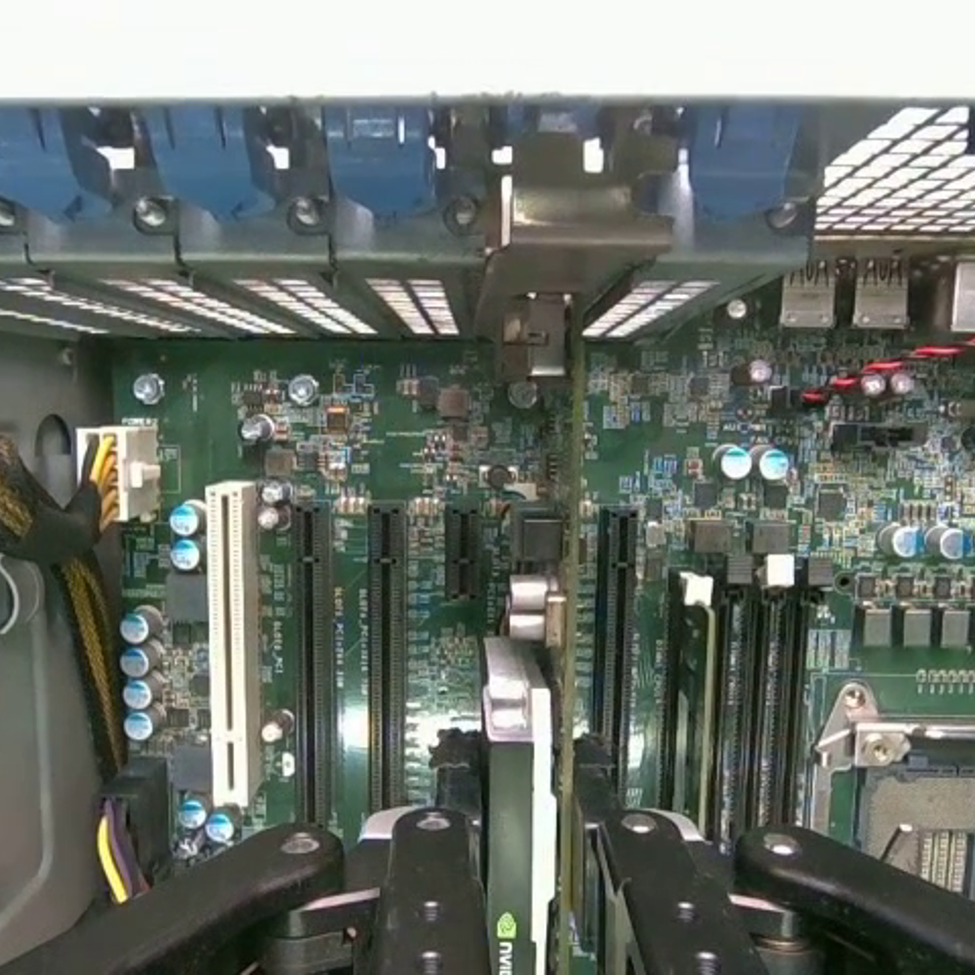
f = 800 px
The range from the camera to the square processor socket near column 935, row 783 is 22.0cm.
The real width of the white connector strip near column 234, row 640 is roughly 1.3cm.
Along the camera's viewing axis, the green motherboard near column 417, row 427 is 21.5cm out.
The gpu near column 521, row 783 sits 13.1cm from the camera.
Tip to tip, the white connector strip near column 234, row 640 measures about 8.7cm.
